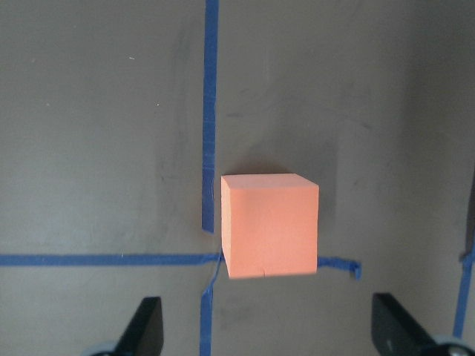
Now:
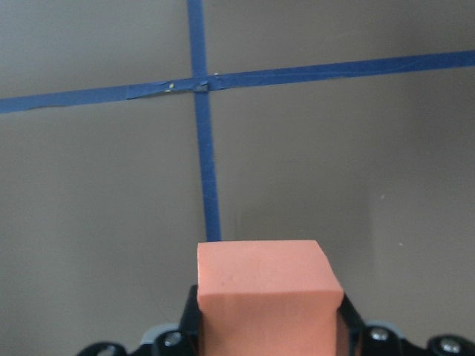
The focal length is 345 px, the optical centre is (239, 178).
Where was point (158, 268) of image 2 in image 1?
out of view
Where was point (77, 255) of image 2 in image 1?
out of view
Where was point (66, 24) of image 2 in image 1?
out of view
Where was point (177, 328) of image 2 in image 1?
on the gripper
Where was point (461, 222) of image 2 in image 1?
[92, 90]
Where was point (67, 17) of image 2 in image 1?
out of view
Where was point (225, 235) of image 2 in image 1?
out of view
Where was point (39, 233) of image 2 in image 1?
out of view
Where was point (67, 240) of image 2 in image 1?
out of view
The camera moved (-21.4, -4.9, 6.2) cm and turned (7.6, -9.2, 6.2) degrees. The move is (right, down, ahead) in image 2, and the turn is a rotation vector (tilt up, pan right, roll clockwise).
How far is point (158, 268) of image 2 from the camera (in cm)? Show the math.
Same point in image 1: out of view, so can't triangulate
Depth by eye ≈ 23.2 cm
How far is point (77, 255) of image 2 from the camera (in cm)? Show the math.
Same point in image 1: out of view, so can't triangulate
Depth by eye ≈ 23.5 cm
